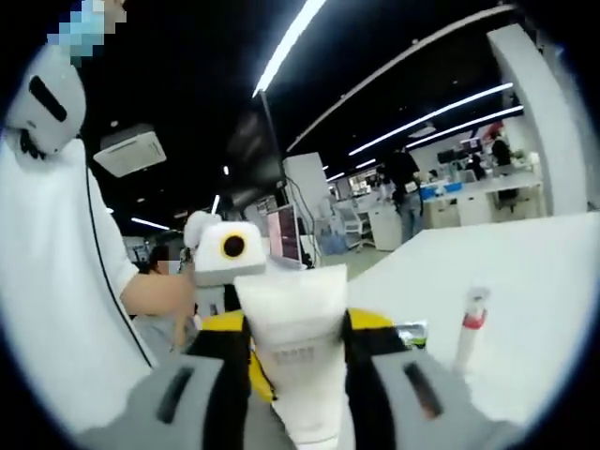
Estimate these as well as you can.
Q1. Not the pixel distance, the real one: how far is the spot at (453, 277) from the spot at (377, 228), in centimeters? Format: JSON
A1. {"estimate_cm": 263.0}

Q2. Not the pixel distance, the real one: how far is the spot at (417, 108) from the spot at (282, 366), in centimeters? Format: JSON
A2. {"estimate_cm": 503.8}

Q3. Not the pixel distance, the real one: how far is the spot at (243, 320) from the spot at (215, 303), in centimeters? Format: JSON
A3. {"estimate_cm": 8.2}

